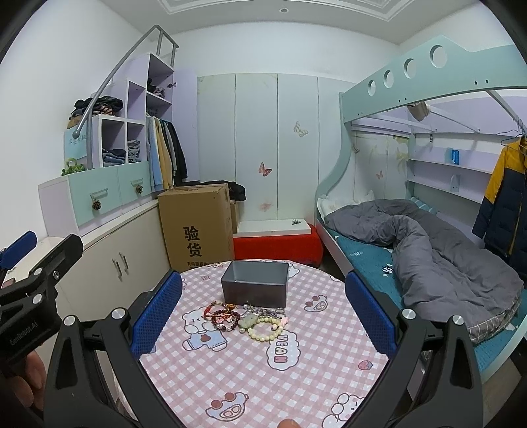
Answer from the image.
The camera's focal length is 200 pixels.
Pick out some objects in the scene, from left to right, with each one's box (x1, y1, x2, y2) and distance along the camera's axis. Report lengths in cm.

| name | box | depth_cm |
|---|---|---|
| white cabinet | [60, 206, 169, 321] | 90.7 |
| folded clothes | [102, 148, 126, 159] | 94.2 |
| folded clothes | [103, 155, 125, 165] | 84.5 |
| folded clothes | [127, 140, 140, 163] | 114.8 |
| cardboard box | [158, 184, 234, 272] | 125.6 |
| beaded bracelet | [211, 309, 240, 332] | 39.3 |
| dark gray rectangular box | [221, 260, 289, 308] | 40.8 |
| cardboard box | [230, 200, 239, 234] | 165.8 |
| beaded bracelet | [240, 317, 287, 342] | 36.3 |
| white pillow | [317, 190, 375, 220] | 183.8 |

